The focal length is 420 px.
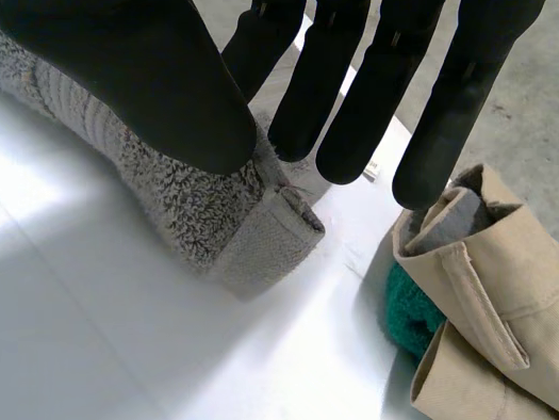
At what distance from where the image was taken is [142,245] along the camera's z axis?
174mm

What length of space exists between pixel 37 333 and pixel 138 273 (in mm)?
41

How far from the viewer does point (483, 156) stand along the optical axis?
22.21 inches

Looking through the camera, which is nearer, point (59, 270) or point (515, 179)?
point (59, 270)

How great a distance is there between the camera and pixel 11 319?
0.439ft

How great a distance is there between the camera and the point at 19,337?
13.3 centimetres

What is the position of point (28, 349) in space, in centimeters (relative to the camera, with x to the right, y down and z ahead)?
(-7.8, 4.3, 13.3)

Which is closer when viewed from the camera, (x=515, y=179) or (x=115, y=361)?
(x=115, y=361)

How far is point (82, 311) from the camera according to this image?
0.485ft

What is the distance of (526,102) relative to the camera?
0.516 m

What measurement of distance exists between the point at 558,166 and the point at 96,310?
0.563 m

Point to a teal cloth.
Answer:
[408, 317]

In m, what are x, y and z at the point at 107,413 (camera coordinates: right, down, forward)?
(-0.055, 0.065, 0.137)

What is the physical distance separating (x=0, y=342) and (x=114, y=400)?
39mm

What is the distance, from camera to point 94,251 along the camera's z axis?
0.528ft

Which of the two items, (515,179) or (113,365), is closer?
(113,365)

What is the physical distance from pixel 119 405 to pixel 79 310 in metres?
0.035

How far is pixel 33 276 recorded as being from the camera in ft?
0.472
